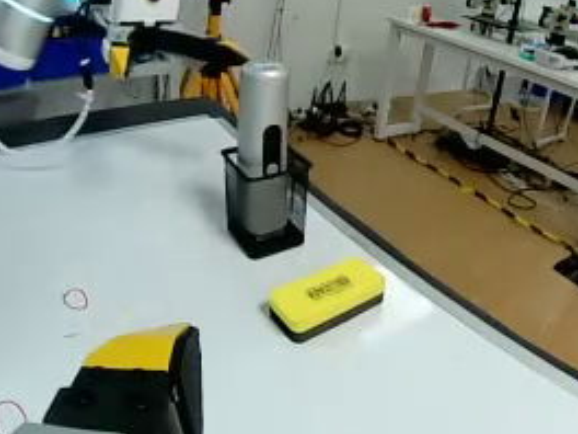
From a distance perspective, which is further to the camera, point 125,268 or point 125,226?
point 125,226

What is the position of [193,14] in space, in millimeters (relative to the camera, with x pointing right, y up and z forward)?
(-585, 1045, 2337)

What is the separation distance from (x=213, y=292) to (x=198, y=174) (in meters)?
0.243

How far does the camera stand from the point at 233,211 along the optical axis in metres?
0.499

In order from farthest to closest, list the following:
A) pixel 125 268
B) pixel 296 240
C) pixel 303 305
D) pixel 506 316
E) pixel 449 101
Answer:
1. pixel 449 101
2. pixel 506 316
3. pixel 296 240
4. pixel 125 268
5. pixel 303 305

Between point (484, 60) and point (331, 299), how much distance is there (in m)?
1.846

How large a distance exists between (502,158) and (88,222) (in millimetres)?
2607

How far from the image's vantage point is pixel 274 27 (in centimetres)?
264.8

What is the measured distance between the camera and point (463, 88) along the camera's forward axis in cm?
370.8

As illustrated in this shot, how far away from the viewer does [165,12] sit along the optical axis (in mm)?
511

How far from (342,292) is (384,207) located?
1.740 m

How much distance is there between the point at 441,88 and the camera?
3607 millimetres

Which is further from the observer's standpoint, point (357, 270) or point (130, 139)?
point (130, 139)

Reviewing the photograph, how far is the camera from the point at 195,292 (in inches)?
17.83

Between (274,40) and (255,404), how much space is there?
8.635ft

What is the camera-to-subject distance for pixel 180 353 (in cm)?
9.5

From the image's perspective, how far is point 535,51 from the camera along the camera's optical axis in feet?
5.596

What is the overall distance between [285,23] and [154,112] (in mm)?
2083

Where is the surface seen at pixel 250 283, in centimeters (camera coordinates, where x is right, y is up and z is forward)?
(-4.1, -6.7, 46.7)

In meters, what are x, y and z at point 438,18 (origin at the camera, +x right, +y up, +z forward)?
(1.114, 1.545, 3.213)

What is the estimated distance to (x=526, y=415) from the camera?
0.314 m

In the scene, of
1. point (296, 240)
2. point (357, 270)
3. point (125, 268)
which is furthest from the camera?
point (296, 240)
